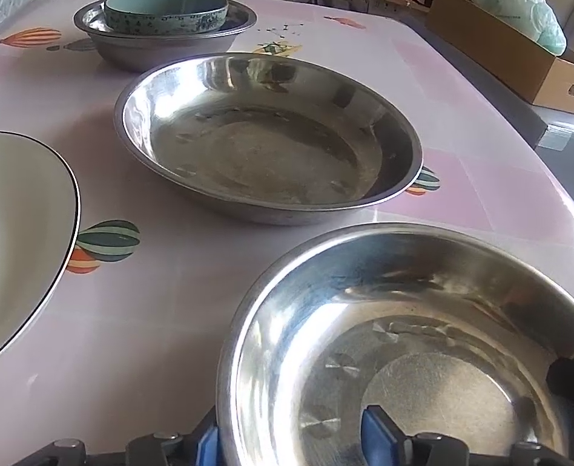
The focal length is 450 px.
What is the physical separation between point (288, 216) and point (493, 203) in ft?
0.598

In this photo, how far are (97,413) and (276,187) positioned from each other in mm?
167

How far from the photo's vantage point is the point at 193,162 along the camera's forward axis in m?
0.278

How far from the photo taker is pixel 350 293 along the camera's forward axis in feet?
0.656

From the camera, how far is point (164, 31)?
0.338 m

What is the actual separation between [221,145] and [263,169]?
0.116 ft

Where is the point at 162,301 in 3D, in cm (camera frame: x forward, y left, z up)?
(20.2, 5.8, -3.0)

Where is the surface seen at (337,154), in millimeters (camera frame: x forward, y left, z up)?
(312, -35, 55)

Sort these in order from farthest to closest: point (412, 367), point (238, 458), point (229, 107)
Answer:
point (229, 107), point (412, 367), point (238, 458)

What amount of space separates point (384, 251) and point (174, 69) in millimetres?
204

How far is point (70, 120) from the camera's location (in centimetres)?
29.9

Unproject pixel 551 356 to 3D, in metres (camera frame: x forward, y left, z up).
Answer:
(0.187, -0.129, -0.056)

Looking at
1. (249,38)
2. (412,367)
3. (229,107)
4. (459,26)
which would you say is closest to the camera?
(412,367)

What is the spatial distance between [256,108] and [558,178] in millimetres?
821

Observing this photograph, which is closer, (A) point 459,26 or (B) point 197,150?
(B) point 197,150

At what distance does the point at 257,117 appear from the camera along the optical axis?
0.329 metres

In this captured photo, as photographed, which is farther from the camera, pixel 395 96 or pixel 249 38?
pixel 249 38

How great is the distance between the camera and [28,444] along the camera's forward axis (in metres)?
0.140

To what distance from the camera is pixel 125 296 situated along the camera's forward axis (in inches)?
7.86

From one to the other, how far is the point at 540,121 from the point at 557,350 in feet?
2.365

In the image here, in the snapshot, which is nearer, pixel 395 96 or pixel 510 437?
pixel 510 437

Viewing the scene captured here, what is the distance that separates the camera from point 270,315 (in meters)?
0.167

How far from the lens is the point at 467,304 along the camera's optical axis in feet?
0.680
